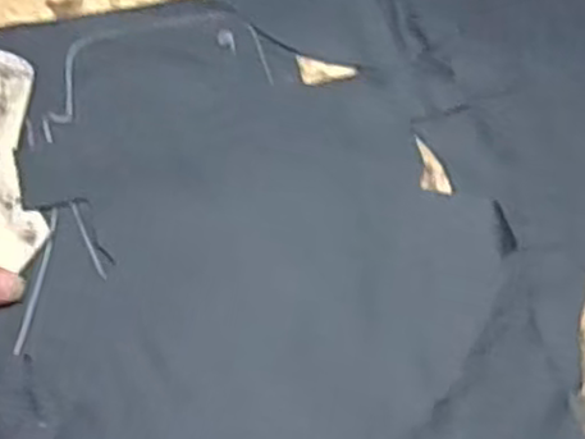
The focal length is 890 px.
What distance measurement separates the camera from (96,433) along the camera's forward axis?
357 mm

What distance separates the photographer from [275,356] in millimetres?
373

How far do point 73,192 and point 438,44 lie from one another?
18.5 cm

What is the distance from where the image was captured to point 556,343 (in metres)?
0.375

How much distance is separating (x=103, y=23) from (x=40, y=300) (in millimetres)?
139

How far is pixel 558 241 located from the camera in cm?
39.1

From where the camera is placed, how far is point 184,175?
1.295 feet

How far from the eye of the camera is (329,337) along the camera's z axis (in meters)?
0.375

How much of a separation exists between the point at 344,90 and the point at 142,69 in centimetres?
9.5

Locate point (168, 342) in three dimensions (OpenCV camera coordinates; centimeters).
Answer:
(-5.1, 5.1, 37.0)

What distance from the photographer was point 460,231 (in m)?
0.389

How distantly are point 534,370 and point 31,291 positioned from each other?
0.688ft

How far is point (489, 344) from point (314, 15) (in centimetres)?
17.5

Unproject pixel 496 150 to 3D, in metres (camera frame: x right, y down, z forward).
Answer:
(0.092, -0.031, 0.404)

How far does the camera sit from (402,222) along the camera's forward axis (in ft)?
1.282

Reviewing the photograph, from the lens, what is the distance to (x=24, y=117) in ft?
1.308

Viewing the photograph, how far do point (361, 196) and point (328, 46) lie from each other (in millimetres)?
79

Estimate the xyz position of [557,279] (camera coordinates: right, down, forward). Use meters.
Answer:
(0.113, 0.025, 0.384)

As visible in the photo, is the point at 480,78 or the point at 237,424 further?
the point at 480,78

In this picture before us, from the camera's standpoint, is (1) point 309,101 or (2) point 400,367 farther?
(1) point 309,101

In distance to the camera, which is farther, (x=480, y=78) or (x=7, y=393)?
(x=480, y=78)
